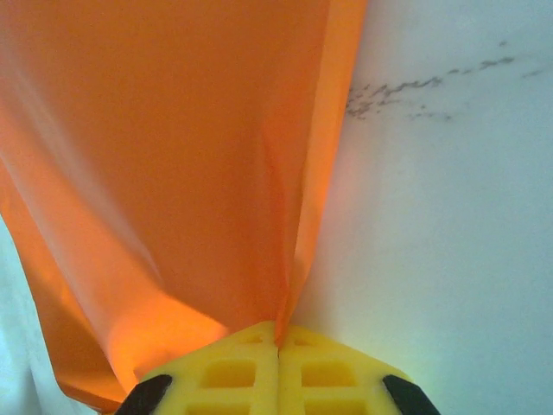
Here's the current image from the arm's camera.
Which is farther away in this picture, the surface at <248, 60> or the surface at <140, 251>?
the surface at <140, 251>
What's the depth of the surface at <199, 360> in this frame?
7.0 cm
So how far away from us is the surface at <373, 258> in this picture?
7.4 cm
What's the depth of the surface at <295, 206> in this frame?
8.3 cm
What depth does the camera see the surface at <136, 136> at?
11.3 cm
